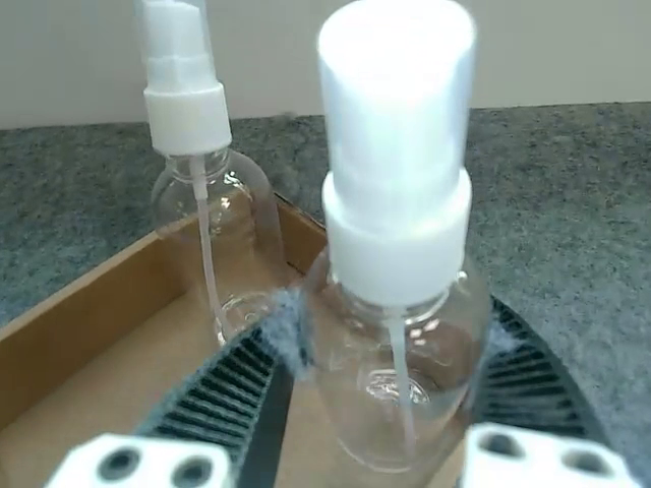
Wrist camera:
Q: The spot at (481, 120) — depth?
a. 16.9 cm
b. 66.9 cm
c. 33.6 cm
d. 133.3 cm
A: c.
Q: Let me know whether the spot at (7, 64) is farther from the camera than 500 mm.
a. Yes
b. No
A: b.
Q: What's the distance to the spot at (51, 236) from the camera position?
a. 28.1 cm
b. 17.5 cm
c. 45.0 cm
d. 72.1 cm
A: a.
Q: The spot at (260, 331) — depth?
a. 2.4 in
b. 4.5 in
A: b.
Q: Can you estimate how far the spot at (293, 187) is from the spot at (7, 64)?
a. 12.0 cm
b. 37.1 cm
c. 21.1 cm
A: c.
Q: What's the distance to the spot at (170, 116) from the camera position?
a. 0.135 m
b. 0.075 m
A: a.
